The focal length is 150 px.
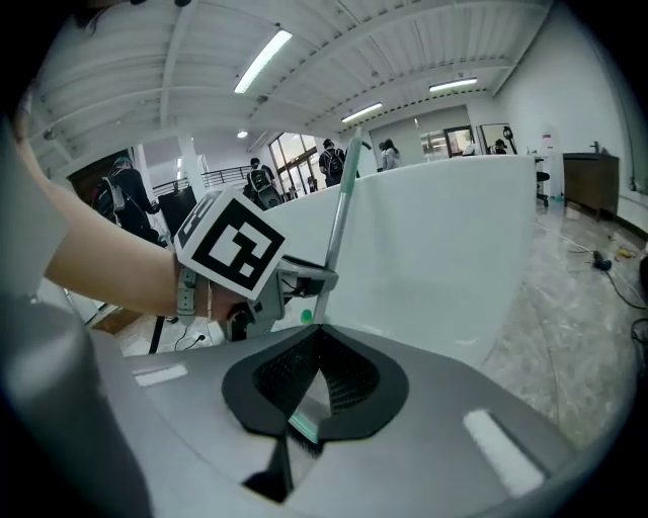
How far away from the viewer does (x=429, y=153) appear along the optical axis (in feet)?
11.999

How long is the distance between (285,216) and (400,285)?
0.335 metres

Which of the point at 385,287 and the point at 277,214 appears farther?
the point at 277,214

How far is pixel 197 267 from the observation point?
89 mm

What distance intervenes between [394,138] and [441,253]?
229.85 inches

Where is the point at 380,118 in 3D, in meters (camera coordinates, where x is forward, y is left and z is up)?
(3.849, -1.843, 4.571)

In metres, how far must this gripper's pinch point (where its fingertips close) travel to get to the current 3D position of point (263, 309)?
0.056

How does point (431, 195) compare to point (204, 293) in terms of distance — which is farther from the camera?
point (431, 195)

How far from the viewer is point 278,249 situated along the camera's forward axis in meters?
0.128

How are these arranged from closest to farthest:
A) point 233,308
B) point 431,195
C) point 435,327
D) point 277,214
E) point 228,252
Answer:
1. point 228,252
2. point 233,308
3. point 431,195
4. point 435,327
5. point 277,214

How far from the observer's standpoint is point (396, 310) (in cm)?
31.3

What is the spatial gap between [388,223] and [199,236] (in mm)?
257

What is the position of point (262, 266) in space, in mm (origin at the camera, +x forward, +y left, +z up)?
(121, 51, -8)

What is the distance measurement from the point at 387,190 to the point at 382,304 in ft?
0.794

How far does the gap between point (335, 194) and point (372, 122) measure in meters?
6.017

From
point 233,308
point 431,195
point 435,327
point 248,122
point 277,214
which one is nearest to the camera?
point 233,308

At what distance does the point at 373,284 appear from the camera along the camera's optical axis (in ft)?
1.062

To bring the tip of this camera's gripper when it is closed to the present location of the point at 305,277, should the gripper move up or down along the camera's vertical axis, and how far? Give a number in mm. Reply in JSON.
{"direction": "up", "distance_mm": 29}

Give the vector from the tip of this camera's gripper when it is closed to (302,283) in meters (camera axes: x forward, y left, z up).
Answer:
(0.071, 0.019, 0.021)

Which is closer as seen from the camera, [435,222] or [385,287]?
[435,222]

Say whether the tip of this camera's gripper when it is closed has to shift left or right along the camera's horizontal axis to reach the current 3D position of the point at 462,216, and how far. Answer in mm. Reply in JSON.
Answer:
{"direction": "right", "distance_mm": 209}

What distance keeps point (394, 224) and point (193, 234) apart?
26.5cm

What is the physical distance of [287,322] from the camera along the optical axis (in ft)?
2.521

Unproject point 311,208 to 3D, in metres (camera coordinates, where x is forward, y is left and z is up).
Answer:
(0.339, 0.030, 0.110)

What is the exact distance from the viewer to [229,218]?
100 millimetres

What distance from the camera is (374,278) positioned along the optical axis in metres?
0.315

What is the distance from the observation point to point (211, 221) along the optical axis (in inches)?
3.62
